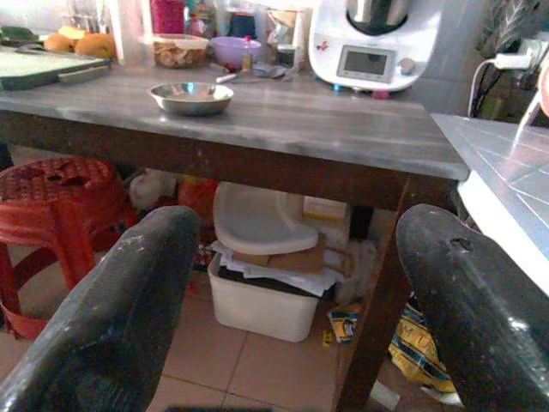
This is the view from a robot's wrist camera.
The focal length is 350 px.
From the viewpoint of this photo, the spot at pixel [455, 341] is 7cm away.
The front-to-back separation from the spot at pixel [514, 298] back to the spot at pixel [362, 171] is 43cm.
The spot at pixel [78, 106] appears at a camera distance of 53cm.
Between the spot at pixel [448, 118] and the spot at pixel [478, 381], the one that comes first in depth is the spot at pixel [478, 381].
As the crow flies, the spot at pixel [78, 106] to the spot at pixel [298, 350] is 80cm.
